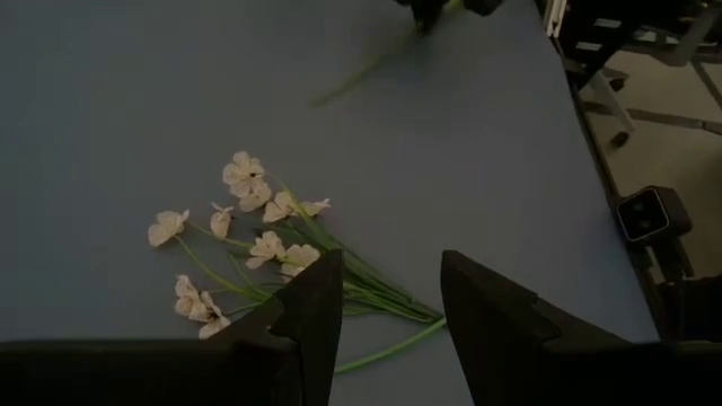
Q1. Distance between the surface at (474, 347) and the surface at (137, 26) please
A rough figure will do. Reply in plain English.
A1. The surface at (137, 26) lies at a distance from the surface at (474, 347) of about 49 cm.

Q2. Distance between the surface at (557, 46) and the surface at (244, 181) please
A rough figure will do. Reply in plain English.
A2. The surface at (244, 181) lies at a distance from the surface at (557, 46) of about 49 cm.

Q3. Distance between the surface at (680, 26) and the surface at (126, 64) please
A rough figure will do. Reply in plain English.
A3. The surface at (126, 64) lies at a distance from the surface at (680, 26) of about 173 cm.

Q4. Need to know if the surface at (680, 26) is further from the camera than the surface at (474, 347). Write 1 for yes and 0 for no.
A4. 1

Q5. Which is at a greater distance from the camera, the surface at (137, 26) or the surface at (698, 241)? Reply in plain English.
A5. In terms of distance to the camera, between the surface at (137, 26) and the surface at (698, 241) the larger belongs to the surface at (698, 241).

